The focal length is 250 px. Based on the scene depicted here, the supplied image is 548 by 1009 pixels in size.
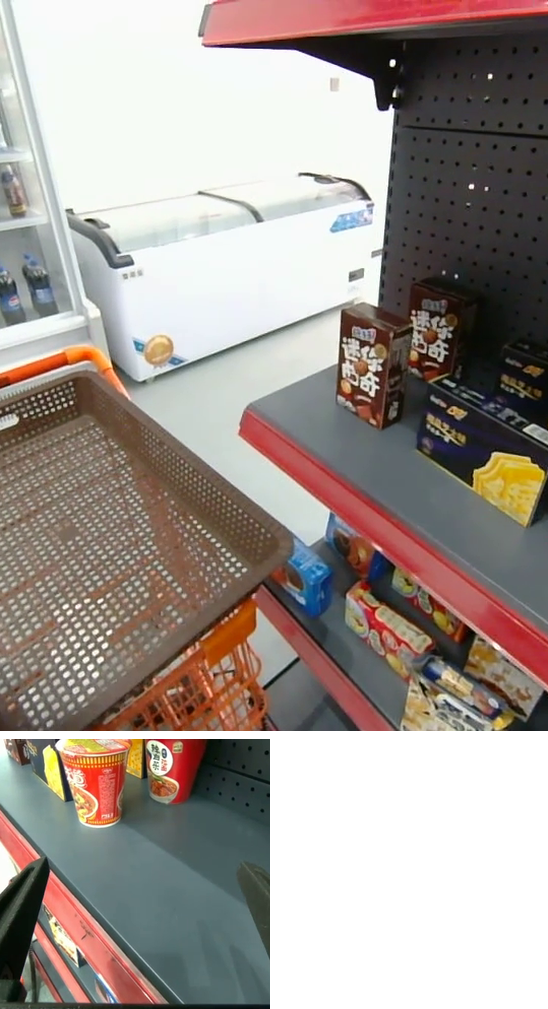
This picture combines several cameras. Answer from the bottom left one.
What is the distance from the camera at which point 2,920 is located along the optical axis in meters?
0.08

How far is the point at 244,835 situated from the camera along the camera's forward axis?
1.157 ft

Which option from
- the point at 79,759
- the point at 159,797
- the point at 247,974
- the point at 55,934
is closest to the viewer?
the point at 247,974

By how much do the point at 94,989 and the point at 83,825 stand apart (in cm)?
37.5

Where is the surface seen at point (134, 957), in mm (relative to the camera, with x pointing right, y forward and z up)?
(0, 224, -76)

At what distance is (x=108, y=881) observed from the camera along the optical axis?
28.8 cm

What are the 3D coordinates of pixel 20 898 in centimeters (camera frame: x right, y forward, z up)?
(-4.2, 8.9, -0.9)

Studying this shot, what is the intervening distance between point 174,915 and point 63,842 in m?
0.18

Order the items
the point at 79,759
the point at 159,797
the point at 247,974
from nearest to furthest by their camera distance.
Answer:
the point at 247,974 → the point at 79,759 → the point at 159,797

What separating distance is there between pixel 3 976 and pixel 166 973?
16.2cm

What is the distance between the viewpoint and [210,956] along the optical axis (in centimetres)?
22.3

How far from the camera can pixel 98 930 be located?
0.807 ft

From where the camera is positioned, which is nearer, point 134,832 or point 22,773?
point 134,832

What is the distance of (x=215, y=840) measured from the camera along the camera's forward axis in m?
0.34

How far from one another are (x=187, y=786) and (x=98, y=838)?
184 millimetres

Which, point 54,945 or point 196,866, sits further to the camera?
point 54,945

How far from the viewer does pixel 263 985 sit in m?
0.20

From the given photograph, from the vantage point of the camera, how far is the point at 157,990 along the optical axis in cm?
20.6

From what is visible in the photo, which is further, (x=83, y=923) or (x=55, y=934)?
(x=55, y=934)

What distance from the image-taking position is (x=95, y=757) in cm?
29.2

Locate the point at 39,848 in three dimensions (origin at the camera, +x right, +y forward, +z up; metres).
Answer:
(-0.128, 0.328, 0.035)

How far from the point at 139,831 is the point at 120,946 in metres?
0.18

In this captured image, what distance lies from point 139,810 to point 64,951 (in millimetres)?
400
